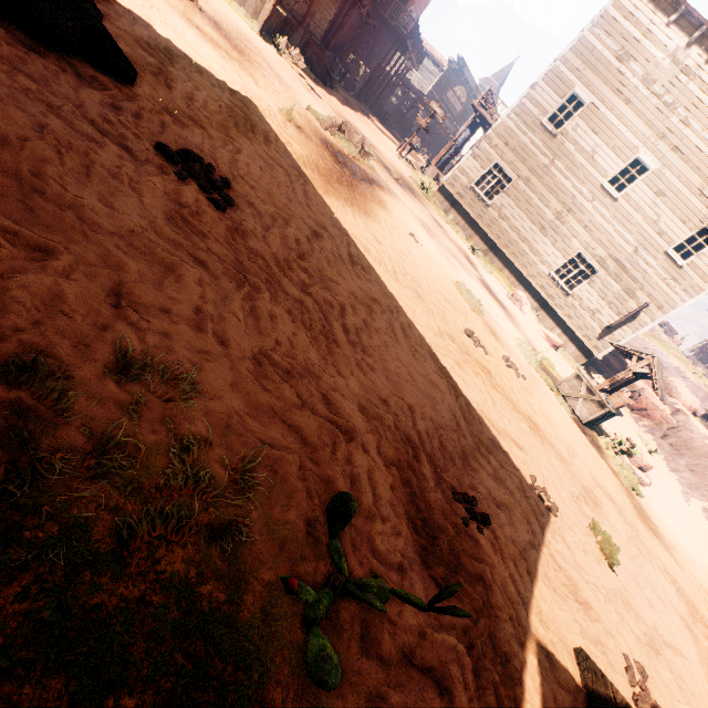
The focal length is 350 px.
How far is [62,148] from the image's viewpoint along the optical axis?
7.25 feet

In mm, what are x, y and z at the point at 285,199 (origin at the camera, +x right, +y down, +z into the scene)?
(-952, -2159, 4953)

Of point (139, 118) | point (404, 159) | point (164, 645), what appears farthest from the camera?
point (404, 159)

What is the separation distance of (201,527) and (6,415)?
0.80 meters

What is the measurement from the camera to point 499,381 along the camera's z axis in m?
6.47

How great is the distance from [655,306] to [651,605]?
15.6 meters

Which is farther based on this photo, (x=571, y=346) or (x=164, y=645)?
(x=571, y=346)

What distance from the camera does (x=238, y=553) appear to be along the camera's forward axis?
4.84ft

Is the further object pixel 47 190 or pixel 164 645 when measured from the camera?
pixel 47 190

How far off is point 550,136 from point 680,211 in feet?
21.0

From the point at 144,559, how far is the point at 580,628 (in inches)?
158

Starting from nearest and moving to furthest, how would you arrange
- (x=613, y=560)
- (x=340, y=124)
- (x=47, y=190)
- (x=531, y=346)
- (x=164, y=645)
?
(x=164, y=645), (x=47, y=190), (x=613, y=560), (x=340, y=124), (x=531, y=346)

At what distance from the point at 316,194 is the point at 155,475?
220 inches

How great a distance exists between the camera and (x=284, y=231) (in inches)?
169

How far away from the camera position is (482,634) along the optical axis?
229cm

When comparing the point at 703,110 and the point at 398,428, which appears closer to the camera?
the point at 398,428

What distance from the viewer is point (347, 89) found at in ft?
80.3

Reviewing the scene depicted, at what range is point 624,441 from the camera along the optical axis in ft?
33.1

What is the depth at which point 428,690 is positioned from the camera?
67.3 inches

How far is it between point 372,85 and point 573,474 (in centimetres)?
3115

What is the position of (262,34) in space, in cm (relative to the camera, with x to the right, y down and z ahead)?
(-335, -1171, 1299)

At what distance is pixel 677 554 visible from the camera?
811 centimetres

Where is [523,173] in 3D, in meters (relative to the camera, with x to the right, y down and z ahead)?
(8.24, -8.77, 17.17)
